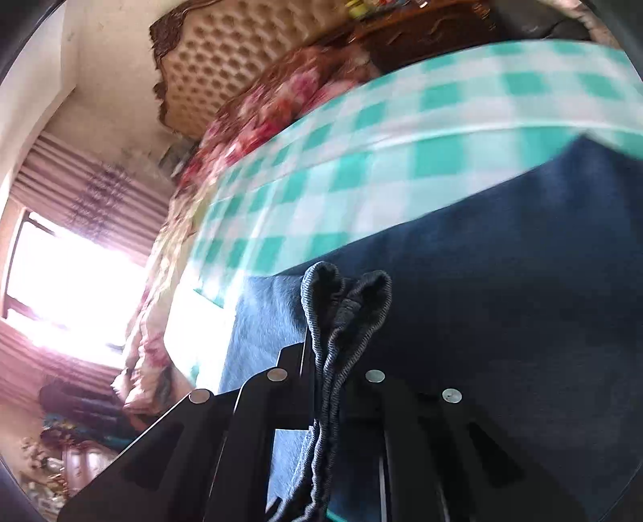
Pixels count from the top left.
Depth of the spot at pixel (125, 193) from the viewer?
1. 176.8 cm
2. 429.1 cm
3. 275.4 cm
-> 1. 176.8 cm
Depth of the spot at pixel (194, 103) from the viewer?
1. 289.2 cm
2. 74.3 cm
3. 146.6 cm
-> 3. 146.6 cm
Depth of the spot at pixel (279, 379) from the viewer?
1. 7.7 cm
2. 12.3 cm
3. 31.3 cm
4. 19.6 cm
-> 1. 7.7 cm
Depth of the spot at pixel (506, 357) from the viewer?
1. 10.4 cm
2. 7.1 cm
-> 1. 10.4 cm
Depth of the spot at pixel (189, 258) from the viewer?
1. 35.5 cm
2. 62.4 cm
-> 2. 62.4 cm
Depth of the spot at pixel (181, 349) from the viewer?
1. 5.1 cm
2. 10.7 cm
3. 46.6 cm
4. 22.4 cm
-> 3. 46.6 cm
